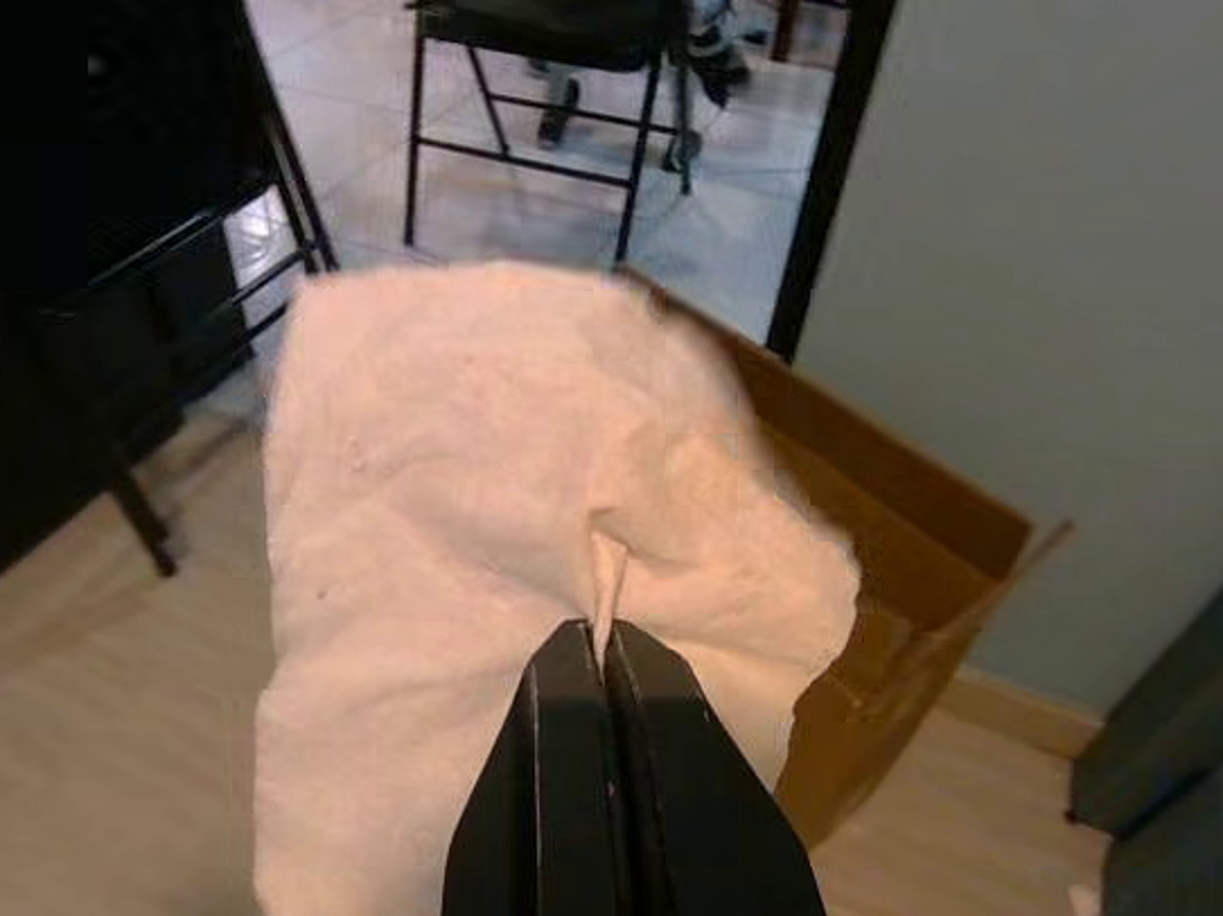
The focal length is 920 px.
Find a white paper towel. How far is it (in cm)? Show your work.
Position in the image: (508, 456)
Opposite edges: (274, 594), (854, 594)
Span in pixels = 854 − 274 = 580 px
True span ≈ 8.5 cm
Depth = focal length × true span / span in pixels = 920 × 8.5 / 580 = 13.5 cm
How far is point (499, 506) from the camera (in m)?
0.124
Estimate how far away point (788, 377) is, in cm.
73.5
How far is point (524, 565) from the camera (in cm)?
12.1
